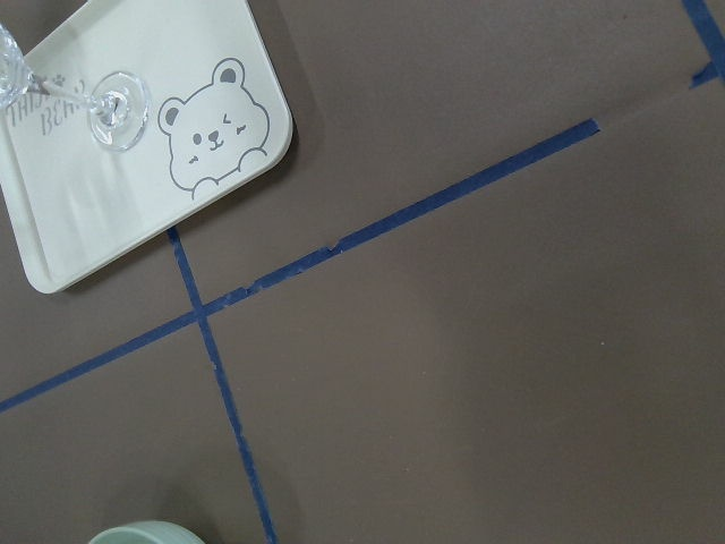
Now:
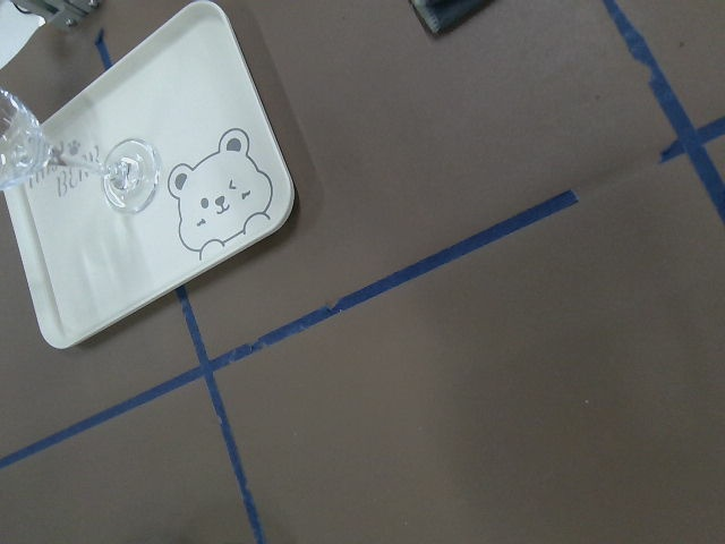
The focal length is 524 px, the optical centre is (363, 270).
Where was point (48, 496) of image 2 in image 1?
[37, 446]
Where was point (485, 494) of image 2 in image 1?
[491, 441]
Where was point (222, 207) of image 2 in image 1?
[216, 143]
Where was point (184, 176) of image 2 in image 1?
[175, 110]
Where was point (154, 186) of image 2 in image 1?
[143, 122]
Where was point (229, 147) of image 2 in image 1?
[223, 79]
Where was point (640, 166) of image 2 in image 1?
[669, 91]
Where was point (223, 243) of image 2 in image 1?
[217, 181]
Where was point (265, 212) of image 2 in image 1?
[262, 147]
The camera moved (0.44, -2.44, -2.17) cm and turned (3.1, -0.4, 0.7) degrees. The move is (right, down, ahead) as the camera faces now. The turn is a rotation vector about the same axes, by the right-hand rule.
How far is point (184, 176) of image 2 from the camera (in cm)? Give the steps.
In image 1: (175, 110)
Lens distortion: small
Corrected for the turn = (175, 110) rotated by (-3.1, 0.4, -0.7) degrees = (180, 143)
Shift in y = 143 - 176 = -33 px
Pixels from centre = 143 - 270 = -127 px
Depth = (focal length * move down - pixels from centre * move ahead) / shift = (524 * (-2.44) - (-127) * (-2.17)) / (-33) = (-1278.56 - 275.59) / (-33) = -1554.15 / (-33) = 47.1 cm
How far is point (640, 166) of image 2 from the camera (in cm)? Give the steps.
In image 1: (669, 91)
Lens distortion: small
Corrected for the turn = (669, 91) rotated by (-3.1, 0.4, -0.7) degrees = (667, 118)
Shift in y = 118 - 166 = -48 px
Pixels from centre = 118 - 270 = -152 px
Depth = (focal length * move down - pixels from centre * move ahead) / shift = (524 * (-2.44) - (-152) * (-2.17)) / (-48) = (-1278.56 - 329.84) / (-48) = -1608.4 / (-48) = 33.5 cm
